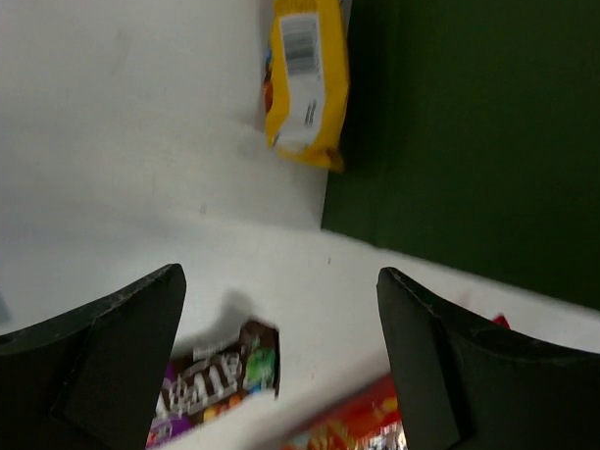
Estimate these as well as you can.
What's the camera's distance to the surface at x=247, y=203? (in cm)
23.9 cm.

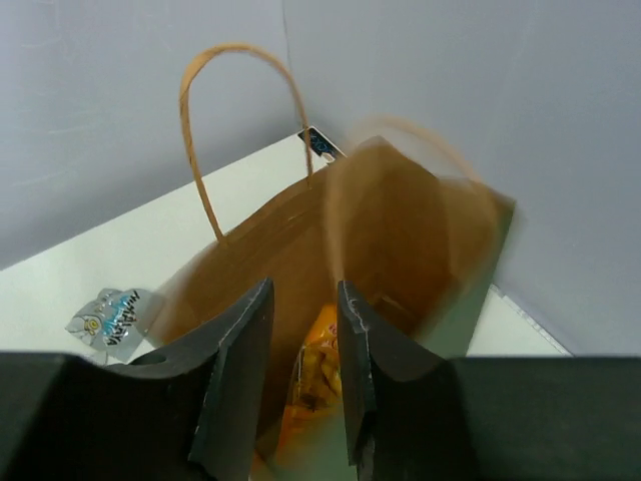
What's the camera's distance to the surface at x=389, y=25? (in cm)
44.1 cm.

